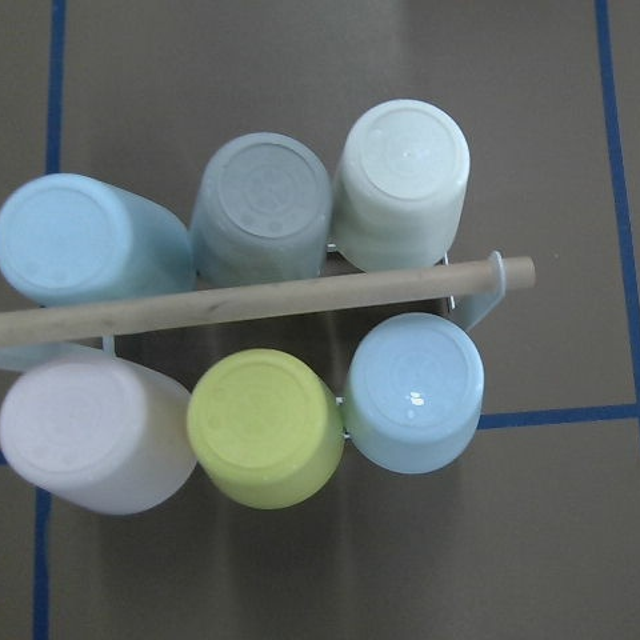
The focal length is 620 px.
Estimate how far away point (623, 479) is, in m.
0.42
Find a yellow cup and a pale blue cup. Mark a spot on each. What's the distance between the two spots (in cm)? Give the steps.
Yellow cup: pixel (267, 440), depth ~ 24.9 cm
Pale blue cup: pixel (412, 406), depth ~ 25.6 cm
Difference across the image ~ 6.0 cm
Depth difference = 25.6 - 24.9 = 0.7 cm
Straight-line distance = sqrt(difference across the image**2 + depth difference**2) = sqrt(6.0**2 + 0.7**2) = 6.0 cm
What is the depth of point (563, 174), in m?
0.45
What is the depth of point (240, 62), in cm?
44.3
